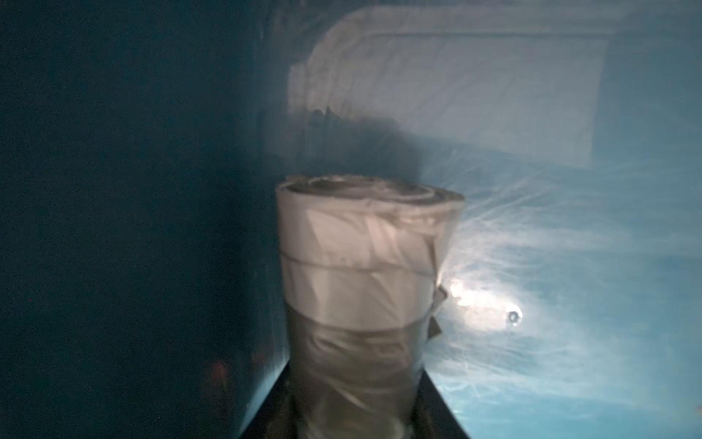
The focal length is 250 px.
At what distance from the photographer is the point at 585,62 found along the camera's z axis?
0.07m

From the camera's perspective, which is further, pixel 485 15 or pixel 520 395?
pixel 520 395

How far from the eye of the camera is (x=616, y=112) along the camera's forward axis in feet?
0.24

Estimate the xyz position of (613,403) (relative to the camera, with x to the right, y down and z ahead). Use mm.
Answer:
(107, 70, 99)

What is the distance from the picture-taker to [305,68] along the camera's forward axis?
0.258 ft

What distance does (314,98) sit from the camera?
8.1cm

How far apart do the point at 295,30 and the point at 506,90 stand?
0.07 metres

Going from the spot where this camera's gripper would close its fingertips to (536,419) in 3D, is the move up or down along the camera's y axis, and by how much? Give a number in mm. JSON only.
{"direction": "down", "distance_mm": 30}

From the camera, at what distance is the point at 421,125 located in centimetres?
8.0

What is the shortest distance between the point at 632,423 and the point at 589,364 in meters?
0.03

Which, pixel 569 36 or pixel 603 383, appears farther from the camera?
pixel 603 383

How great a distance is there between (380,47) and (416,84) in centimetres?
1.5

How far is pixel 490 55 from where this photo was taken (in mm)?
74

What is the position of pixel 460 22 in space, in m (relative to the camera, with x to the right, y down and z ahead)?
(0.033, -0.054, 0.072)

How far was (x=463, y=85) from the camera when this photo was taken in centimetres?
7.6

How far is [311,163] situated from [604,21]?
3.69 inches

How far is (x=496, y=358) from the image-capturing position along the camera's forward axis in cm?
9.8

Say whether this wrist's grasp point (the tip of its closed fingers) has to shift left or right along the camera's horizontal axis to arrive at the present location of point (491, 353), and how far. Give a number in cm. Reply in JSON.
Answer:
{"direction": "right", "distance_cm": 5.6}

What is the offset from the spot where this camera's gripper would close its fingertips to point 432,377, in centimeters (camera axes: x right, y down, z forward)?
(3.4, 1.2, 0.7)

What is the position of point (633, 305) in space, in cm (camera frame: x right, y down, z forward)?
(10.3, 3.0, 8.9)

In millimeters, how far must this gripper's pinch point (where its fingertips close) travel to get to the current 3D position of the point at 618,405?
111

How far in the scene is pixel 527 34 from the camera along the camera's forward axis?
72 millimetres

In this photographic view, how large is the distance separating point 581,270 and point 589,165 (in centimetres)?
3.5

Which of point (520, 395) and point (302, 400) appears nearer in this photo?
point (302, 400)

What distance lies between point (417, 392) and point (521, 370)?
0.194 ft
